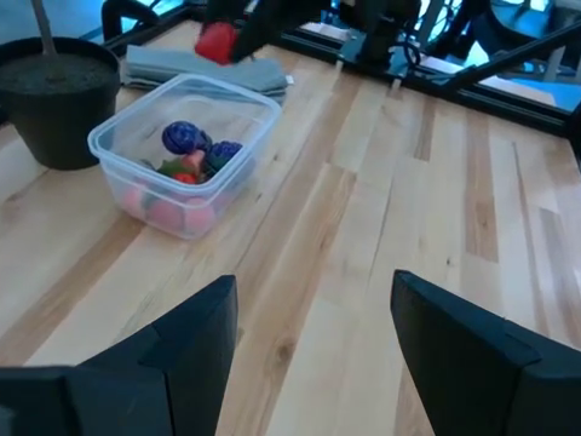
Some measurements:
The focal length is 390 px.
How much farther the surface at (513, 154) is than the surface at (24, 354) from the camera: 34.5 cm.
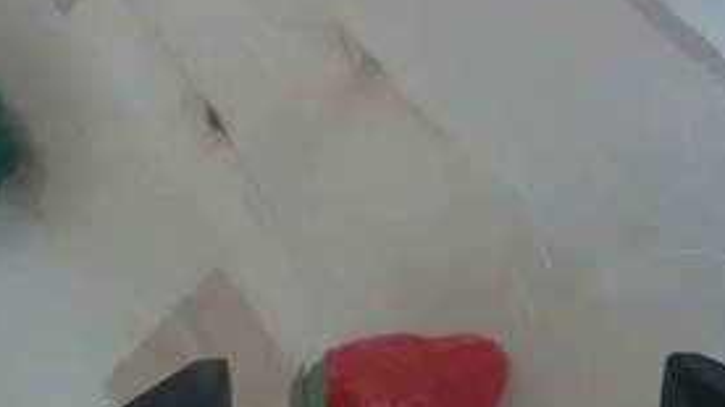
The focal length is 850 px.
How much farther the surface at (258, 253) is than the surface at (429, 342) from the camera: 3.0 cm.
